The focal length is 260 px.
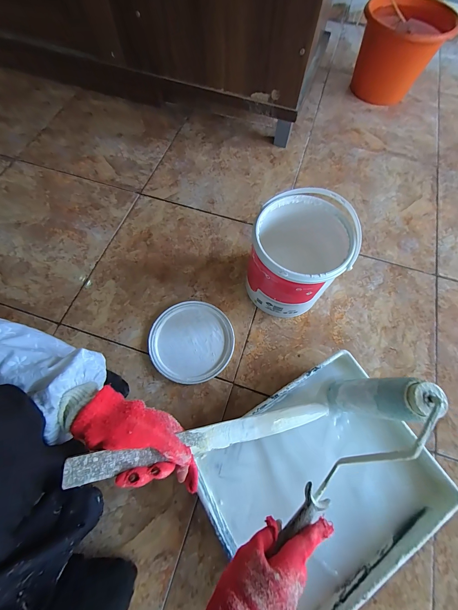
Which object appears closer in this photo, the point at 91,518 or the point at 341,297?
the point at 91,518

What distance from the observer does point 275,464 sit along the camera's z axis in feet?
1.434

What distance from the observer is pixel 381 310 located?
594 mm

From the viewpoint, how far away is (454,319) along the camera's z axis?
23.19 inches

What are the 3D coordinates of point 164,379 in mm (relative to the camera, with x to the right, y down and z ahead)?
(-133, 153, 525)

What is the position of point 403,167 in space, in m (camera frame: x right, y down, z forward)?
(0.537, -0.422, 0.788)

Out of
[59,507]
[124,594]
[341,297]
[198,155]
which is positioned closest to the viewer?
[59,507]

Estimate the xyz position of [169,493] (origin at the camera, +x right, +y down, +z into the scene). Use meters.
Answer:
(-0.106, 0.333, 0.453)

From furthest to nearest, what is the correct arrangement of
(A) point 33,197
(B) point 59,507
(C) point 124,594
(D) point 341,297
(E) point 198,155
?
(E) point 198,155, (A) point 33,197, (D) point 341,297, (C) point 124,594, (B) point 59,507

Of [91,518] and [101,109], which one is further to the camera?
[101,109]

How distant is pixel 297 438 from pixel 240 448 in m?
0.100

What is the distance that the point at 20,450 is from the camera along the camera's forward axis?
0.179 meters

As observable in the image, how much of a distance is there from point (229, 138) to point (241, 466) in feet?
2.911

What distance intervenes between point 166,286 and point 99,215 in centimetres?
28.5

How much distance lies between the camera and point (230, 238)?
0.664 metres

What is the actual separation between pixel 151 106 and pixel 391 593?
132.1 cm

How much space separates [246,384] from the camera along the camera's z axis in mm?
524

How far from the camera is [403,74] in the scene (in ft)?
2.620

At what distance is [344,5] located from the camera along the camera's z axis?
1.075 m

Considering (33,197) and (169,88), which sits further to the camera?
(169,88)

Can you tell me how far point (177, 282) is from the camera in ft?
2.007

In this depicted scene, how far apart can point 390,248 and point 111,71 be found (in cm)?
94.9

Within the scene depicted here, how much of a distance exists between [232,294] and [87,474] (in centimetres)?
42.0
